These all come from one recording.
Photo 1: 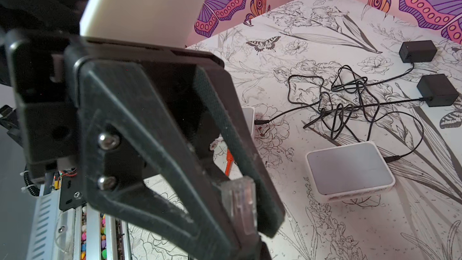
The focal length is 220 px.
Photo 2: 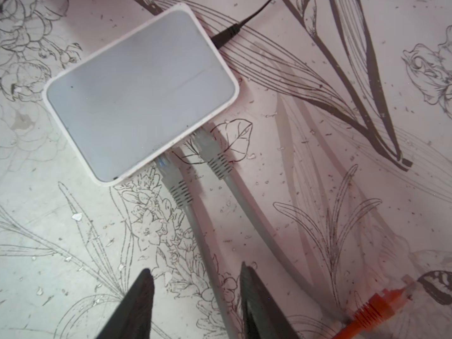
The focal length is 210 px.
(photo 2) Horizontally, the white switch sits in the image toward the left.
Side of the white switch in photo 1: right.
